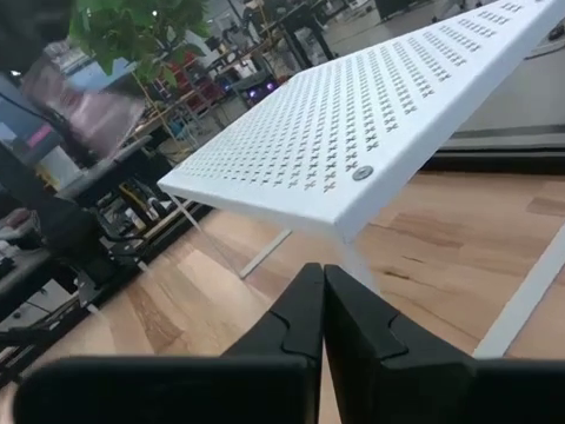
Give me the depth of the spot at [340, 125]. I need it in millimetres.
241 mm.

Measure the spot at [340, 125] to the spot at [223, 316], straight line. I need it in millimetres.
283 mm.

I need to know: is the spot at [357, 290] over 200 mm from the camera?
Nope.

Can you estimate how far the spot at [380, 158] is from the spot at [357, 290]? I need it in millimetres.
102 mm.

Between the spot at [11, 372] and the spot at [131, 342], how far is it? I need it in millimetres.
292 mm.

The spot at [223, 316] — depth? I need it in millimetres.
438 mm.

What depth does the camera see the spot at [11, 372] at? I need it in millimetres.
633 mm.

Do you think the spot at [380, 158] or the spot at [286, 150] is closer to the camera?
The spot at [380, 158].

